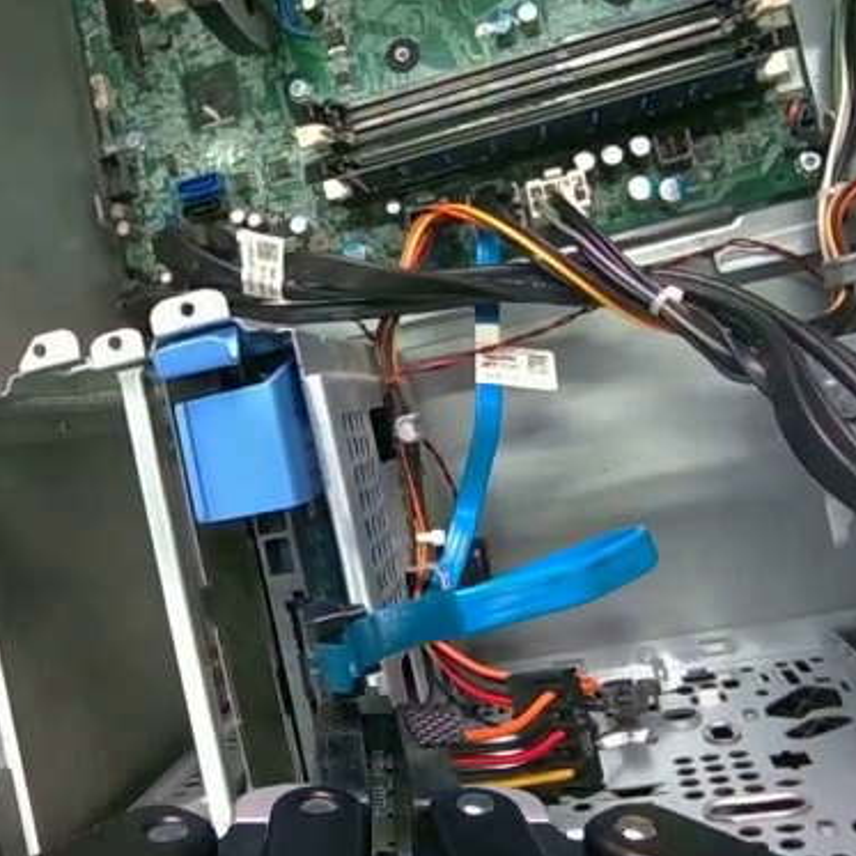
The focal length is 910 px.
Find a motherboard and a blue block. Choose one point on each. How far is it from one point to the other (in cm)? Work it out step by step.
Motherboard: at (345, 28), depth ≈ 33.0 cm
Blue block: at (248, 457), depth ≈ 19.1 cm
Offset in the image plane ≈ 14.8 cm
Depth offset = 33.0 − 19.1 = 13.9 cm
Distance = √(offset in the image plane² + depth offset²) = √(14.8² + 13.9²) = 20.3 cm
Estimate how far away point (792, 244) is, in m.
0.298
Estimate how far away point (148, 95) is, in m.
0.349
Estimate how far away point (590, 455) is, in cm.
32.8
